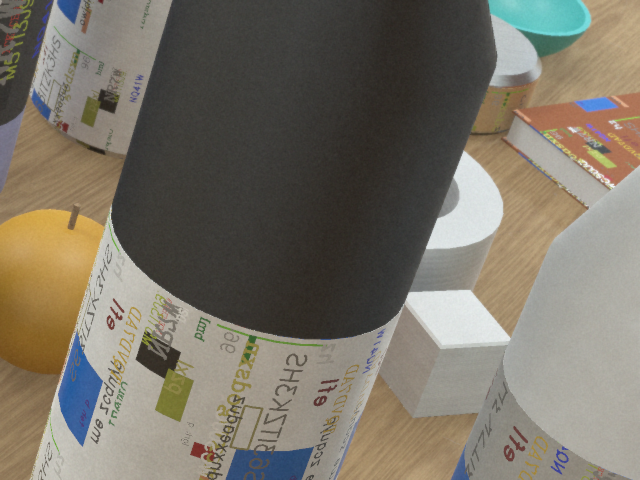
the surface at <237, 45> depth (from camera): 55.1 centimetres
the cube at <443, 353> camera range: 83.7 centimetres
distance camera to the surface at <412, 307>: 85.2 centimetres
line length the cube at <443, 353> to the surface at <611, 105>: 31.6 centimetres
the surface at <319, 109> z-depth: 54.9 centimetres
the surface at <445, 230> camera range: 88.7 centimetres
